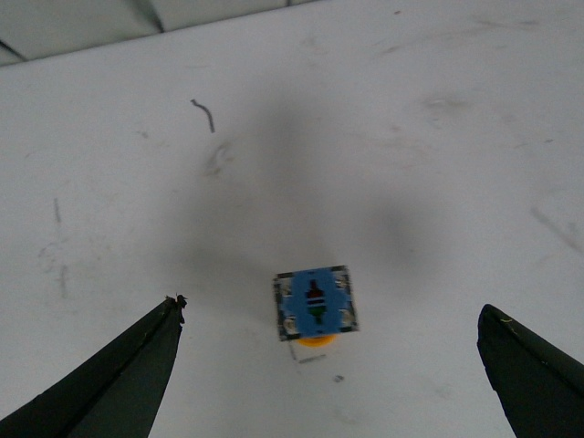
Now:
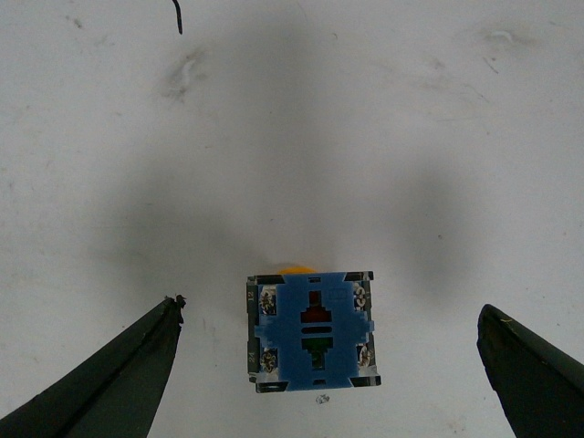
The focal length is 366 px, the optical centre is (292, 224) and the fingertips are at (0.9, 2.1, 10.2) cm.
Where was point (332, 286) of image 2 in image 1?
[322, 275]
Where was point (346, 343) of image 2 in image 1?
[334, 308]
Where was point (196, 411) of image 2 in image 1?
[248, 396]
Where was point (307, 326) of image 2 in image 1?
[310, 300]
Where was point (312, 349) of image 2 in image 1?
[316, 316]
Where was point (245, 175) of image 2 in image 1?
[266, 222]
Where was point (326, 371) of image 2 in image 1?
[323, 325]
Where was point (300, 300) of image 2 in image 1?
[304, 285]
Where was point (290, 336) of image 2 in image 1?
[300, 306]
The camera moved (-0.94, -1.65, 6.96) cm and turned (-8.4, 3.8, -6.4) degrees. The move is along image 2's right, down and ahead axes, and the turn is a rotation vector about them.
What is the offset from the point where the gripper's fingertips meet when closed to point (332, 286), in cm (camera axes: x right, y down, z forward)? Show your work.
In image 1: (322, 275)
Lens distortion: small
Without the rotation = (322, 275) rotated by (8.4, -3.8, 6.4) degrees = (295, 223)
Shift in y = 223 − 286 = -63 px
Pixels from centre = 223 − 224 = -1 px
Depth = (focal length × move down − pixels from centre × move ahead) / shift = (366 × (-1.65) − (-1) × 6.96) / (-63) = (-603.9 − (-6.96)) / (-63) = -596.94 / (-63) = 9.5 cm
Right of the camera = (x − centre x) × depth / focal length = (332 − 292) × 9.5 / 366 = 1.0 cm
Down from the camera = (y − centre y) × depth / focal length = (286 − 224) × 9.5 / 366 = 1.6 cm
From the fingertips = (right, down, depth) − fingertips = (1.0, 1.6, 9.5) − (0.9, 2.1, 10.2) = (0.1, -0.5, -0.7) cm
Between the fingers? yes
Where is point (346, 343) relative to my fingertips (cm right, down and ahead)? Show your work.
In image 1: (334, 308)
Lens distortion: small
Without the rotation = (334, 308) rotated by (8.4, -3.8, 6.4) degrees = (302, 255)
Shift in y = 255 − 343 = -88 px
Pixels from centre = 255 − 224 = 31 px
Depth = (focal length × move down − pixels from centre × move ahead) / shift = (366 × (-1.65) − 31 × 6.96) / (-88) = (-603.9 − 215.76) / (-88) = -819.66 / (-88) = 9.3 cm
Right of the camera = (x − centre x) × depth / focal length = (346 − 292) × 9.3 / 366 = 1.4 cm
Down from the camera = (y − centre y) × depth / focal length = (343 − 224) × 9.3 / 366 = 3.0 cm
From the fingertips = (right, down, depth) − fingertips = (1.4, 3.0, 9.3) − (0.9, 2.1, 10.2) = (0.5, 0.9, -0.9) cm
Between the fingers? yes
